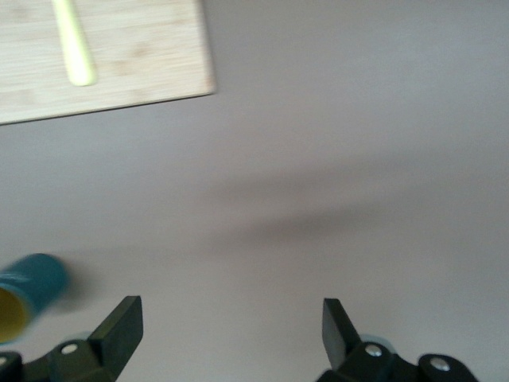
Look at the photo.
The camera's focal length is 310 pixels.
In the pointing direction, the distance still to close between the jaws and the cup is 0.19 m.
To center the fork on the tool axis, the gripper moves 0.22 m left and 0.22 m up.
Projected onto the approach axis, the distance from the fingertips to the fork comes to 0.25 m.
Seen from the wrist camera, the cup is offset from the fingertips by 0.26 m left.
